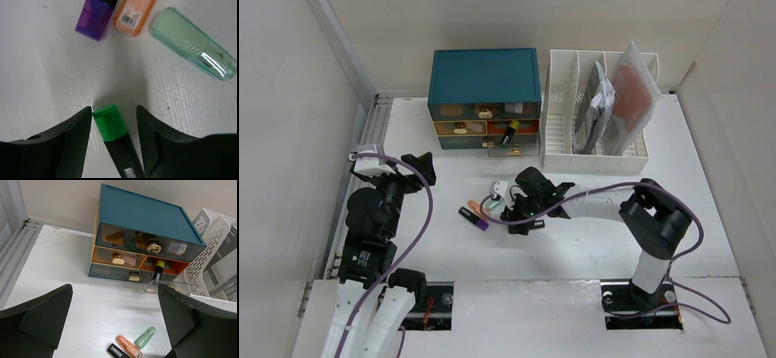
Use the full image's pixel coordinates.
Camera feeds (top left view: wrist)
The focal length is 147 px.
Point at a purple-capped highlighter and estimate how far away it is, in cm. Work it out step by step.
Pixel: (94, 16)
Endpoints: (82, 10), (108, 21)
Apparent size = √((108 − 82)² + (21 − 10)²) = 28 px
True size ≈ 2.6 cm
Distance = focal length × true size / apparent size = 147 × 2.6 / 28 = 13.7 cm
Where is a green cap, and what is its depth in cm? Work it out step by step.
Pixel: (110, 120)
Endpoints: (103, 107), (116, 139)
Apparent size = √((116 − 103)² + (139 − 107)²) = 35 px
True size ≈ 3.3 cm
Distance = focal length × true size / apparent size = 147 × 3.3 / 35 = 13.9 cm
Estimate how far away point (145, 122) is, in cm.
9.7
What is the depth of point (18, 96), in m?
0.17
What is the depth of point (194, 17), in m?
0.13
